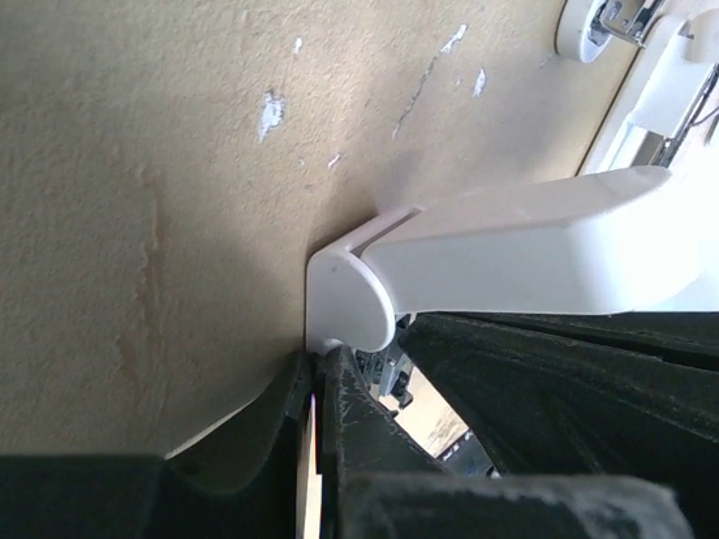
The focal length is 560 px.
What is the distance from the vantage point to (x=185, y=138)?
8.7 centimetres

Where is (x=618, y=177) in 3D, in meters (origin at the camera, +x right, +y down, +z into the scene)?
(0.040, -0.014, 0.088)

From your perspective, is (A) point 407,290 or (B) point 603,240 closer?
(B) point 603,240

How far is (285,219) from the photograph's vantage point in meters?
0.116

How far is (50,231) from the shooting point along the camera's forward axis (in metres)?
0.078

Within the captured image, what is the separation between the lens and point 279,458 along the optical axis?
3.10 inches

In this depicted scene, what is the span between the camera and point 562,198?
9.0 cm

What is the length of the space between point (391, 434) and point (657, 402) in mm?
47

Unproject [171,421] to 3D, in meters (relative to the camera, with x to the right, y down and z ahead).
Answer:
(-0.042, 0.033, 0.123)

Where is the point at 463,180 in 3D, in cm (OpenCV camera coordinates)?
(3.1, -2.7, 16.9)

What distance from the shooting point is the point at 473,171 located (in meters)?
0.171

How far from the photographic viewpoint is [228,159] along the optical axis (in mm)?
95

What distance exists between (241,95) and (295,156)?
0.020 meters

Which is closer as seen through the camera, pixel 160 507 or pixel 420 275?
pixel 160 507

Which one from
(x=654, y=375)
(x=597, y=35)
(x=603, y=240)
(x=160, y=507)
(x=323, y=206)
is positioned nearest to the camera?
(x=160, y=507)

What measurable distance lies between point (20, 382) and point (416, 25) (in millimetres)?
98

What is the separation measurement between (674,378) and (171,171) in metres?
0.093

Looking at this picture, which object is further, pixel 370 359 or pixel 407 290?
pixel 370 359

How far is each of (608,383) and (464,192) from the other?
8.5 centimetres

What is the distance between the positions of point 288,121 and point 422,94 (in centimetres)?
4.1

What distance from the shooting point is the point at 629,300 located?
0.271 feet

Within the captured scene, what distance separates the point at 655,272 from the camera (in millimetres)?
81

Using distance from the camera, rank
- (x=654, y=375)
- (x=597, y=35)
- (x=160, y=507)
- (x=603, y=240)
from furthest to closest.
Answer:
(x=597, y=35) > (x=654, y=375) > (x=603, y=240) > (x=160, y=507)
